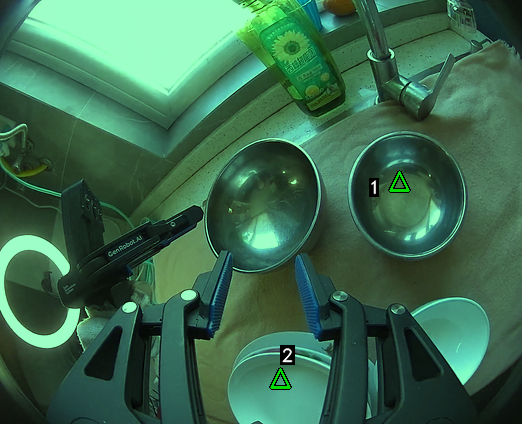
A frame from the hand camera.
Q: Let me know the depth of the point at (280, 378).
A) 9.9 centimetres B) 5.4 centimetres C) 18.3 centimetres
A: C)
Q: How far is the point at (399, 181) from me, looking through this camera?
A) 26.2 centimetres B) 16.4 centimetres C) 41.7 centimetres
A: B)
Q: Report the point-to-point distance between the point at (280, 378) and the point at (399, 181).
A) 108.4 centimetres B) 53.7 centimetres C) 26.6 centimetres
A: C)
